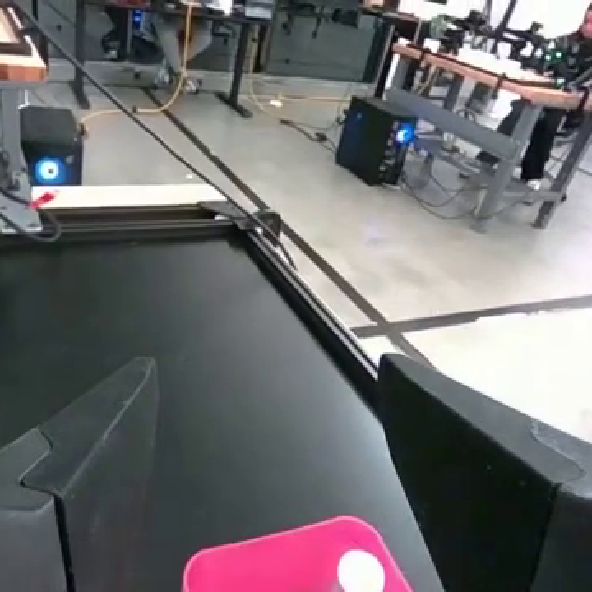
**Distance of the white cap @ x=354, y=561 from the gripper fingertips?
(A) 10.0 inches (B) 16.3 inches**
A

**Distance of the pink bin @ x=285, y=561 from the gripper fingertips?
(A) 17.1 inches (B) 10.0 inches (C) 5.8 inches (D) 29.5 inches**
B

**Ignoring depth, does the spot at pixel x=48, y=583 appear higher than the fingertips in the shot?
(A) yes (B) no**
B

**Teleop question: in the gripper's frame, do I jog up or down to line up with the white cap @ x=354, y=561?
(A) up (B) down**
B

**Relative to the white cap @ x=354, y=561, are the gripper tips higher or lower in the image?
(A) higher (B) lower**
A

